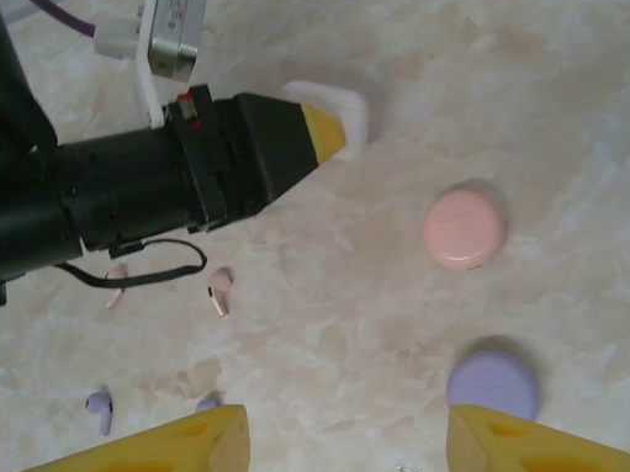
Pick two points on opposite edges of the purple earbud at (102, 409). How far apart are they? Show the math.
Physical span ≈ 2.8 cm
Edges: (93, 393), (110, 424)
Span in pixels = sqrt((110 - 93)^2 + (424 - 393)^2) = 35 px
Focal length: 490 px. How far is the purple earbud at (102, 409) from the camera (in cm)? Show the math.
Depth = focal length * physical span / span in pixels = 490 * 2.8 / 35 = 39.2 cm
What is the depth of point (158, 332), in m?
0.377
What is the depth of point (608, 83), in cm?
29.6
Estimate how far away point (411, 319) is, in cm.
30.5
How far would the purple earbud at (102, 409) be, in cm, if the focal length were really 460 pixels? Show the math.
Depth = focal length * physical span / span in pixels = 460 * 2.8 / 35 = 36.8 cm
